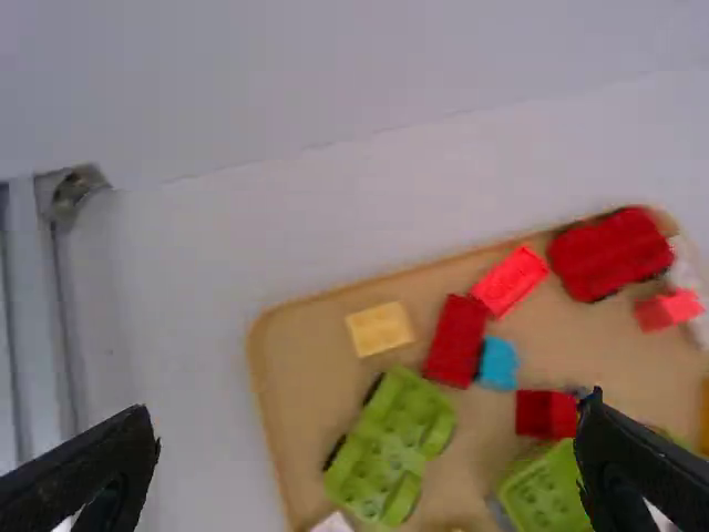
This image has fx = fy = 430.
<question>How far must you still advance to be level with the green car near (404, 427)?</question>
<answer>5.6 in</answer>
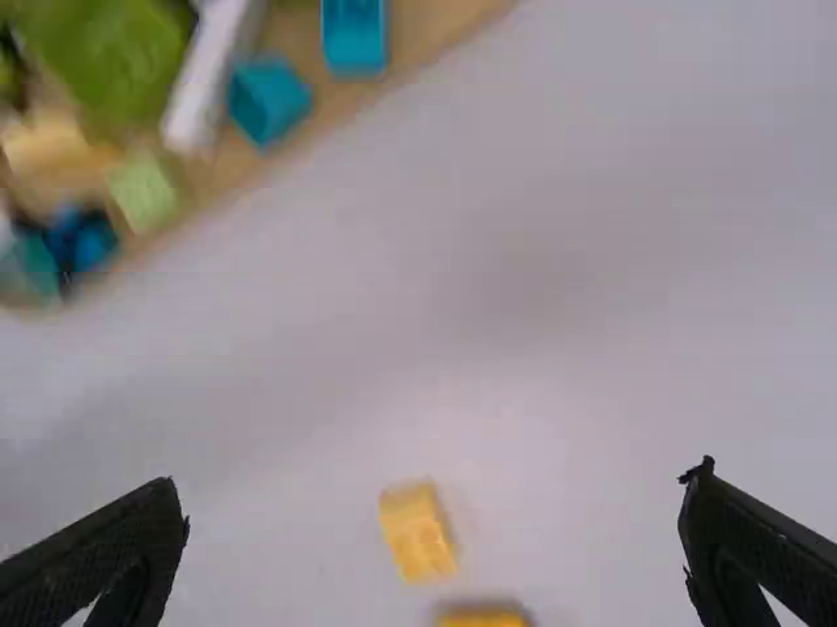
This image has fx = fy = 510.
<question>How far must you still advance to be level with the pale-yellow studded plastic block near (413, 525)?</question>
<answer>5.5 in</answer>
